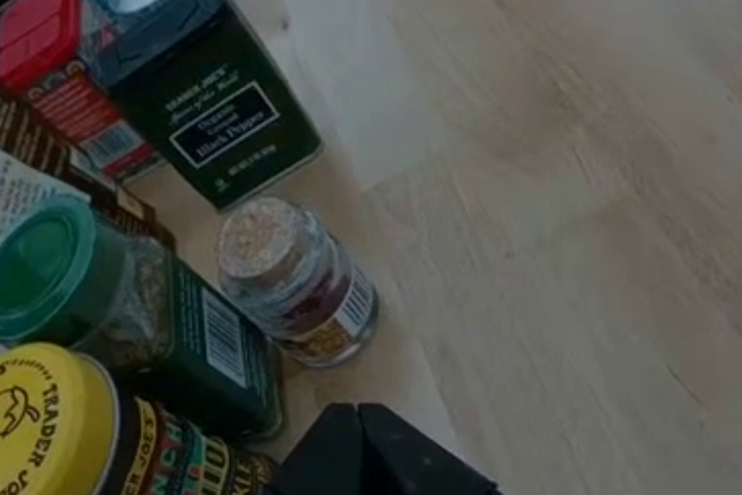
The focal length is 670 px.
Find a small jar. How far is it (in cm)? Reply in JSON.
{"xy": [295, 283], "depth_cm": 21.8}
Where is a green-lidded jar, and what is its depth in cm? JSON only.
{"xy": [86, 287], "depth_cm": 17.3}
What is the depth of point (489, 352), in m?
0.23
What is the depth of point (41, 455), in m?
0.15
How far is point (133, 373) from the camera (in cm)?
19.0
